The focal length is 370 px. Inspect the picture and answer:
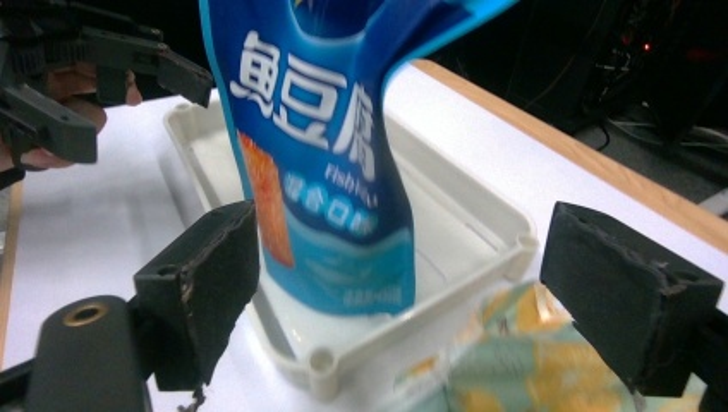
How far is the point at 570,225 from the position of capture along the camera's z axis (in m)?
0.086

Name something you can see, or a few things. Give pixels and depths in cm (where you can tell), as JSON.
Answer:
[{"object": "blue snack bag", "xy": [327, 172], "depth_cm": 18.1}, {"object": "crumpled yellow-patterned cloth", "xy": [515, 368], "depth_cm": 15.2}, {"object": "shallow white tray", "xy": [505, 249]}]

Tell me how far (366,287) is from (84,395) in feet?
0.599

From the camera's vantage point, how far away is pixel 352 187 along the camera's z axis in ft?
0.569

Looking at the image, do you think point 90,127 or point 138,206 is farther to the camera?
point 138,206

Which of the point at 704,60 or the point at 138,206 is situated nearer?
the point at 138,206

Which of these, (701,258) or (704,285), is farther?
(701,258)

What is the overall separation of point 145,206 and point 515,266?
31.0 centimetres

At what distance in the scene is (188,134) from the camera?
15.43 inches

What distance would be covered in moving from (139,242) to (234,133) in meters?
0.135

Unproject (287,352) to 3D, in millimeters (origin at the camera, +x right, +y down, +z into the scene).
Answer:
(-47, 92, 232)

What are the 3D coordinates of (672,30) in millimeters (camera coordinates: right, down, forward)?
(1288, -733, 1547)

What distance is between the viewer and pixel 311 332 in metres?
0.242

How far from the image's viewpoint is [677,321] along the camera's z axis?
63mm

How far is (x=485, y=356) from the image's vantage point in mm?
147

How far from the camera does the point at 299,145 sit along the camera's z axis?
0.185 meters

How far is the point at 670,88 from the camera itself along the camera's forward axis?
5.008 ft

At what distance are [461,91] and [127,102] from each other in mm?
431
